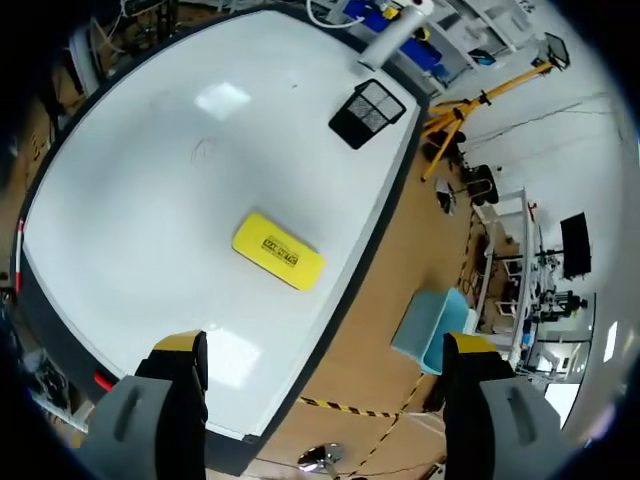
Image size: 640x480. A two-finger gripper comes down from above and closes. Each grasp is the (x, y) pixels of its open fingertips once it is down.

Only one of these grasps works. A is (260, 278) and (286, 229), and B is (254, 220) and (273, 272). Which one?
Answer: A

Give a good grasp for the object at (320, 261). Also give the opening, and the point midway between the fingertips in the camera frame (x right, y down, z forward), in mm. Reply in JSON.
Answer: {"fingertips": [[261, 279], [290, 231]], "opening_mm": 72, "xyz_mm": [-61, 12, 258]}

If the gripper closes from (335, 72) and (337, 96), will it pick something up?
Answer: No

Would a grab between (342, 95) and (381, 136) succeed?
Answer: Yes

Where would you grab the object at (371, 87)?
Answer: [[348, 91], [385, 131]]

